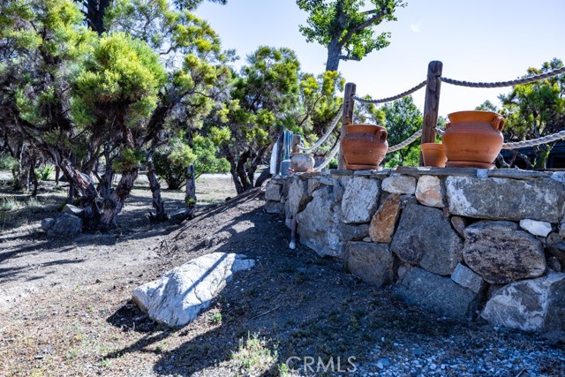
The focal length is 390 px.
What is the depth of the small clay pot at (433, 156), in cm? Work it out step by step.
Opposite edges: (421, 155), (445, 155)
Actual size: about 21.4 cm
Apparent size = 445 - 421 = 24 px
Distance = focal length * actual size / apparent size = 390 * 21.4 / 24 = 347.8 cm
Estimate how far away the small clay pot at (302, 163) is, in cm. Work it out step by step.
Opposite edges: (290, 162), (314, 162)
Actual size: about 34.4 cm
Apparent size = 314 - 290 = 24 px
Distance = focal length * actual size / apparent size = 390 * 34.4 / 24 = 559.0 cm
